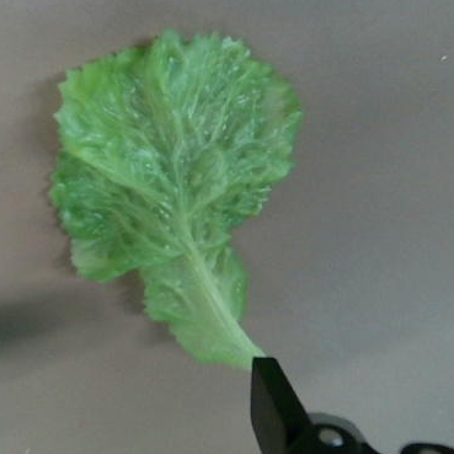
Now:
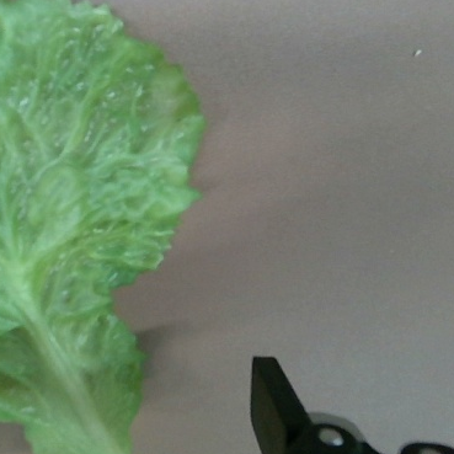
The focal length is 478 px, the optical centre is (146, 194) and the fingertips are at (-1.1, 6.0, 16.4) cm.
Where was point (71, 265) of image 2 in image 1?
[204, 213]
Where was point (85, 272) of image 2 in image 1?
[212, 218]
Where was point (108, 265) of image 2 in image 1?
[225, 213]
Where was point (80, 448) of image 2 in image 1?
[216, 334]
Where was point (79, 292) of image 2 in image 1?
[214, 231]
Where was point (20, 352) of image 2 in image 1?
[178, 271]
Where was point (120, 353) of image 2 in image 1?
[234, 272]
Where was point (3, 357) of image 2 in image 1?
[166, 275]
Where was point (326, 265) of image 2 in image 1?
[370, 210]
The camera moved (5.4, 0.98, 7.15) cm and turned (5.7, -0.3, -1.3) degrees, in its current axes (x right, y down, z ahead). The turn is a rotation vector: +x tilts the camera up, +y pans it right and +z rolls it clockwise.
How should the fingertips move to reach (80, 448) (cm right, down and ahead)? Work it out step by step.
Same point in image 1: (216, 334)
Lens distortion: small
With the camera's turn undone = (216, 334) rotated by (-5.7, 0.3, 1.3) degrees = (217, 389)
Parallax in x = 217 − 80 = 137 px
Pixels from centre = 217 − 146 = 71 px
Depth = (focal length × move right − pixels from centre × move ahead) ÷ parallax = (478 × 5.4 − 71 × 7.15) ÷ 137 = (2581.2 − 507.65) ÷ 137 = 2073.55 ÷ 137 = 15.1 cm
Right of the camera = (x − centre x) × depth ÷ focal length = (80 − 146) × 15.1 ÷ 478 = -2.1 cm
Down from the camera = (y − centre y) × depth ÷ focal length = (448 − 194) × 15.1 ÷ 478 = 8.0 cm
From the fingertips = (right, down, depth) − fingertips = (-2.1, 8.0, 15.1) − (-1.1, 6.0, 16.4) = (-1.0, 2.0, -1.3) cm
Would the fingertips close on that exact spot? no
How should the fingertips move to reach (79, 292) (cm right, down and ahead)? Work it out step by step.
Same point in image 1: (214, 231)
Lens distortion: small
With the camera's turn undone = (214, 231) rotated by (-5.7, 0.3, 1.3) degrees = (216, 281)
Parallax in x = 216 − 79 = 137 px
Pixels from centre = 216 − 146 = 70 px
Depth = (focal length × move right − pixels from centre × move ahead) ÷ parallax = (478 × 5.4 − 70 × 7.15) ÷ 137 = (2581.2 − 500.5) ÷ 137 = 2080.7 ÷ 137 = 15.2 cm
Right of the camera = (x − centre x) × depth ÷ focal length = (79 − 146) × 15.2 ÷ 478 = -2.1 cm
Down from the camera = (y − centre y) × depth ÷ focal length = (292 − 194) × 15.2 ÷ 478 = 3.1 cm
From the fingertips = (right, down, depth) − fingertips = (-2.1, 3.1, 15.2) − (-1.1, 6.0, 16.4) = (-1.0, -2.9, -1.2) cm
Would the fingertips close on that exact spot? no
